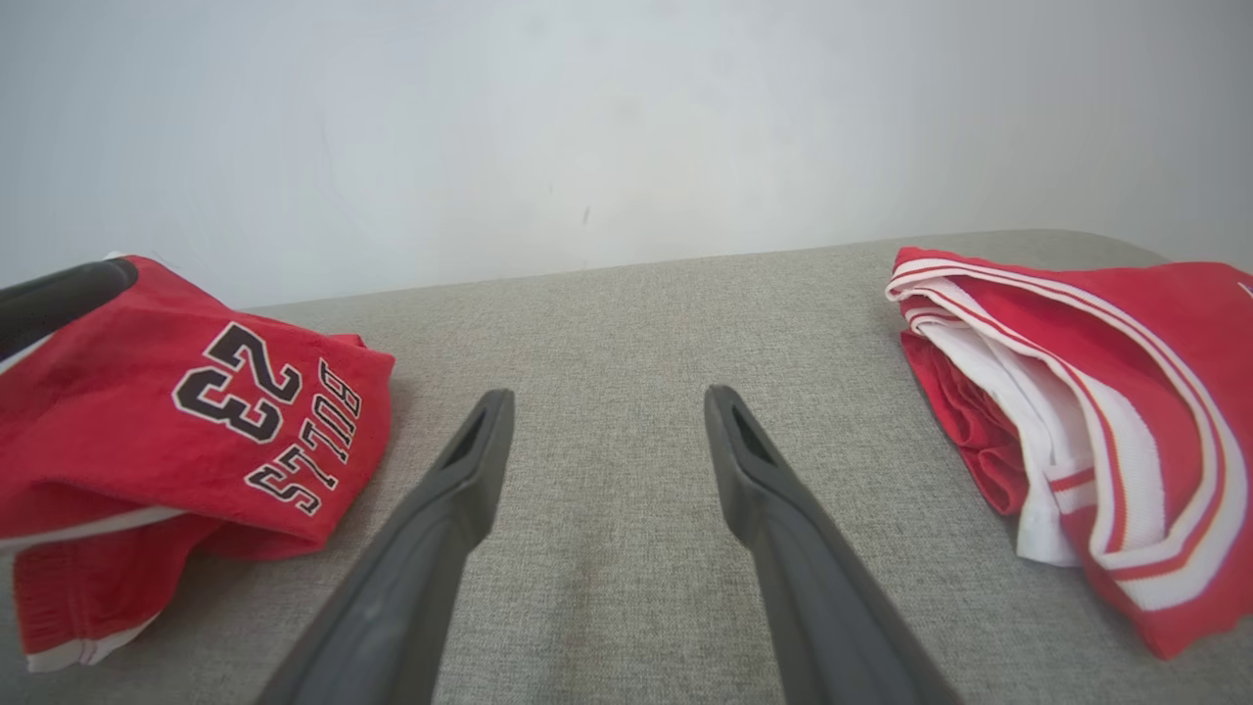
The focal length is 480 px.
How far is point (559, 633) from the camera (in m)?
0.145
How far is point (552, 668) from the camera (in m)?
0.138
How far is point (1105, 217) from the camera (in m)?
0.426
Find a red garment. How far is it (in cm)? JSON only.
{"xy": [198, 414], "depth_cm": 14.1}
